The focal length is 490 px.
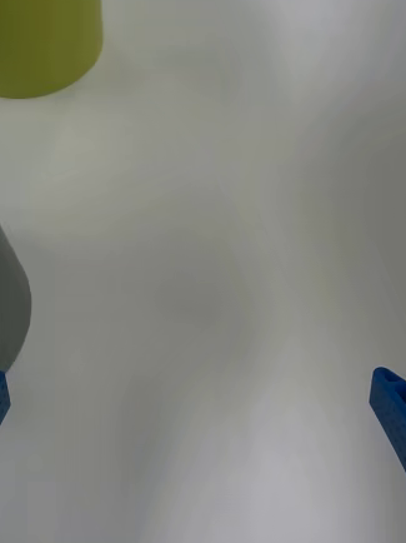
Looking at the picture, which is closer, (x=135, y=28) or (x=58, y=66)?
(x=58, y=66)

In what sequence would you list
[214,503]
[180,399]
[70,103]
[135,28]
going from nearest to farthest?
[214,503]
[180,399]
[70,103]
[135,28]

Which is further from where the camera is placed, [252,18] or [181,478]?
[252,18]

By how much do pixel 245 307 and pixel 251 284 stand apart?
2.1 cm

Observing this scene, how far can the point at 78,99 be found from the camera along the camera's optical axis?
479 millimetres

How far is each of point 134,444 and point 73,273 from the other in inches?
5.74

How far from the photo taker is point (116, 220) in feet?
1.412

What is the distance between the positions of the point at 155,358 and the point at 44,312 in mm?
99

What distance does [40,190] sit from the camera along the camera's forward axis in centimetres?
44.0

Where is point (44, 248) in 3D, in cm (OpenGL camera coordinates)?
(-13.7, 2.0, -41.9)

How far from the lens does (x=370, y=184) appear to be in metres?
0.453

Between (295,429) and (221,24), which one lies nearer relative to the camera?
(295,429)

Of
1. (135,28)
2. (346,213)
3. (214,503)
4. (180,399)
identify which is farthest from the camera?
(135,28)

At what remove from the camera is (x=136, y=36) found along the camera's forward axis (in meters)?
0.512

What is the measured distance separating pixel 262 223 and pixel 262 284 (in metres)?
0.058

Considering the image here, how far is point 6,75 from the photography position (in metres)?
0.446

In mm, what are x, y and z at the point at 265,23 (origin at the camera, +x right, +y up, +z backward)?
(69, 273, -525)

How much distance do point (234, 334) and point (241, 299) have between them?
1.19 inches

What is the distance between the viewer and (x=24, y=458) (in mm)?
359

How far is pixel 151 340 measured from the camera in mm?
393

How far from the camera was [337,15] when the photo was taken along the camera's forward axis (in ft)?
1.749

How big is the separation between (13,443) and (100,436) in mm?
64

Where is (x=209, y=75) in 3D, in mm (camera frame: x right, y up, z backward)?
(6, 202, -495)
